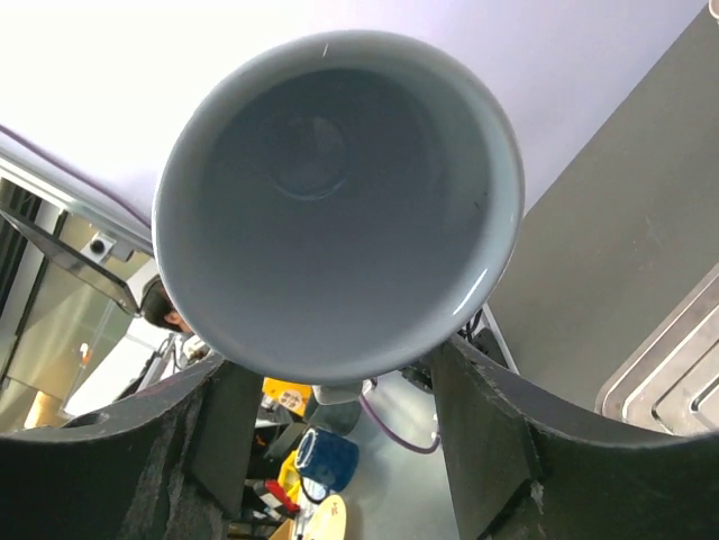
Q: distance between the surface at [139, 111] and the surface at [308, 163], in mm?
682 mm.

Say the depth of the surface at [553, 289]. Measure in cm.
56.0 cm.

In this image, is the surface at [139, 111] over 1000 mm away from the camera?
No.

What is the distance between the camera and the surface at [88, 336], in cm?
387.5 cm.

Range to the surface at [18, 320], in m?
3.937 m.

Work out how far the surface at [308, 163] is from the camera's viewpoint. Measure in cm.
13.8 cm.

